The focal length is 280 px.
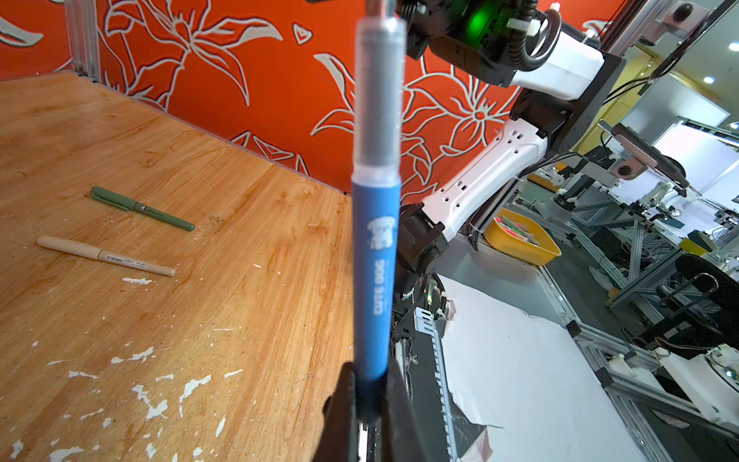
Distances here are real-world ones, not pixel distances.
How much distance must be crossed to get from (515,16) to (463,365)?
0.432 m

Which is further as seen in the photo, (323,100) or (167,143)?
(323,100)

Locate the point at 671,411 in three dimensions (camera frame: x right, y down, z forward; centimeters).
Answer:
(61.9, 34.6, 60.3)

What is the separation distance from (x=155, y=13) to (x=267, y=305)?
25.22 inches

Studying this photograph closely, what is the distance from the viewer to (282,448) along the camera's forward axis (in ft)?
0.925

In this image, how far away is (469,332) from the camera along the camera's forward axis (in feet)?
1.693

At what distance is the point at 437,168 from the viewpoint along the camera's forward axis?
28.54 inches

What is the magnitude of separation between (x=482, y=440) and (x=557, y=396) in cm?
20.7

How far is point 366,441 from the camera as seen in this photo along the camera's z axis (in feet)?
0.217

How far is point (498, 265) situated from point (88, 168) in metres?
0.853

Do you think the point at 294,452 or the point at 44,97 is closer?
the point at 294,452

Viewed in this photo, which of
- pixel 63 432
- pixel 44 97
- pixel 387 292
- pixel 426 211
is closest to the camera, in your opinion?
pixel 387 292

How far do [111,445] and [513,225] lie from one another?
968mm

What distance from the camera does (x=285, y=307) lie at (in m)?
0.392

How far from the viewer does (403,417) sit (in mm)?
70

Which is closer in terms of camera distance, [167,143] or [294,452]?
[294,452]

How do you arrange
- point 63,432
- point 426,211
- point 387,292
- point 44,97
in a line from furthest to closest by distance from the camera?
point 44,97 → point 426,211 → point 63,432 → point 387,292

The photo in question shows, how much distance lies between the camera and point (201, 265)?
0.382 m

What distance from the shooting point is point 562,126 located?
369mm

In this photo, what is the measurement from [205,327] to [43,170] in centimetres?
32.4

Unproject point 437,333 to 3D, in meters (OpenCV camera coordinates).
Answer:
(0.114, 0.159, 0.480)

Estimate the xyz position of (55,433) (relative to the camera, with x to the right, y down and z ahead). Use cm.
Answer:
(-24.8, 14.9, 22.7)

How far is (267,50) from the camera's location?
1.946 feet
